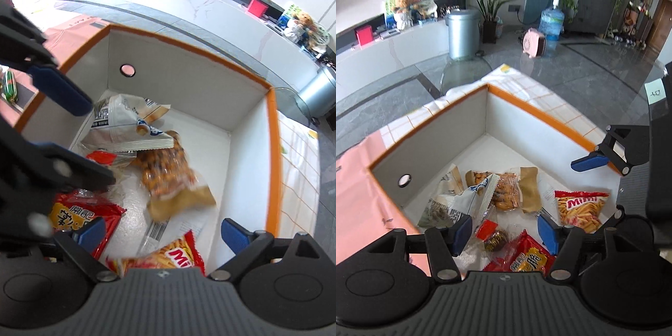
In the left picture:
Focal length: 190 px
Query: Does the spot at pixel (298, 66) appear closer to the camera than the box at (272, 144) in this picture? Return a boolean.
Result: false
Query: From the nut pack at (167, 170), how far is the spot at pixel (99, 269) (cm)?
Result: 17.2cm
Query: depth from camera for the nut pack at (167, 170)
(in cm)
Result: 22.4cm
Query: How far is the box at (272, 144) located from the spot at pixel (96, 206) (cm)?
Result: 19.7cm
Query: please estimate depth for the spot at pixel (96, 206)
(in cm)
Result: 20.1cm
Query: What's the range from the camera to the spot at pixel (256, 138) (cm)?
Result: 20.8cm
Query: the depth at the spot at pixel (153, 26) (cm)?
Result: 108.6cm
